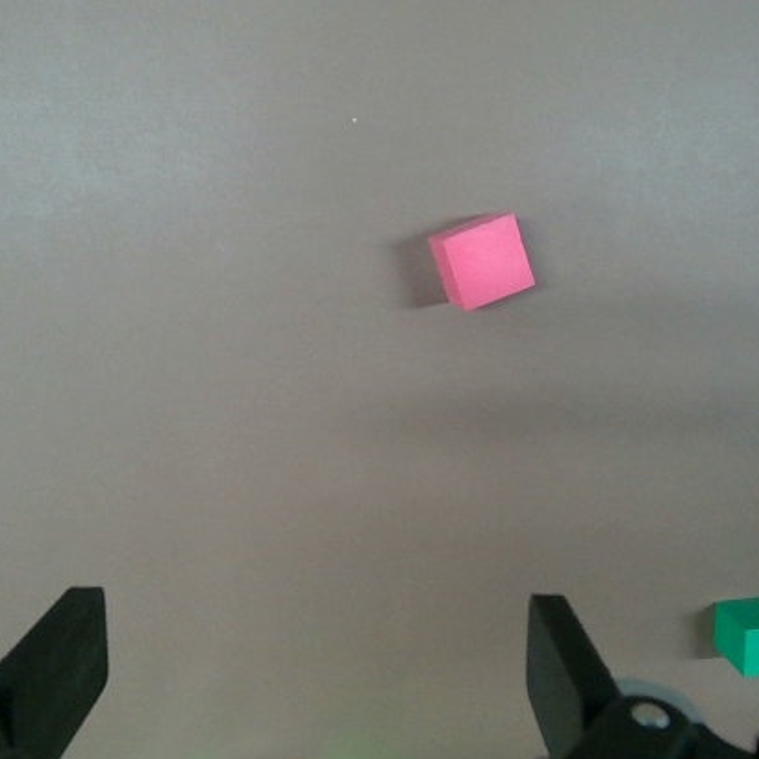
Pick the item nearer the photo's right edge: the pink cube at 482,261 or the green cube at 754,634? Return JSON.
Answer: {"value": "the green cube"}
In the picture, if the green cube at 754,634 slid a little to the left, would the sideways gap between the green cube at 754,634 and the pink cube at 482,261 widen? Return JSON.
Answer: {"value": "no"}
